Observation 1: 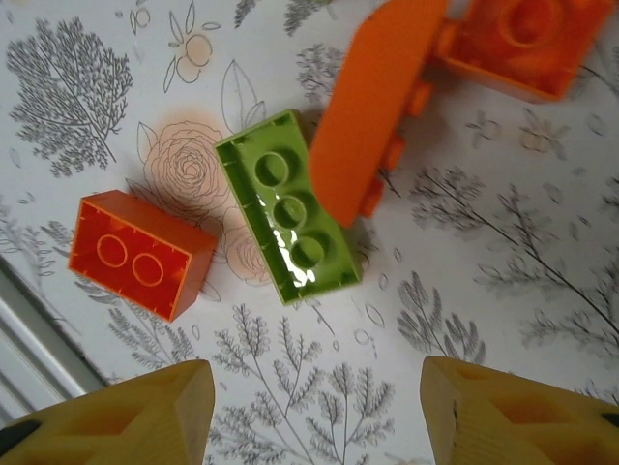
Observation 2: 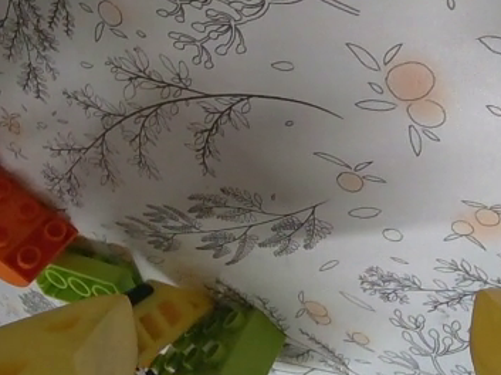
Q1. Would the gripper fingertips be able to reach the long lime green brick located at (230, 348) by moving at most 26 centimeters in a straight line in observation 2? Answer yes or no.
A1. yes

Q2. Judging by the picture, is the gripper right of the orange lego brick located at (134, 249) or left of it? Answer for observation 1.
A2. right

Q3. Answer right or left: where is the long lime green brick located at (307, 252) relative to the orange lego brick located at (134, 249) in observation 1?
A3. right

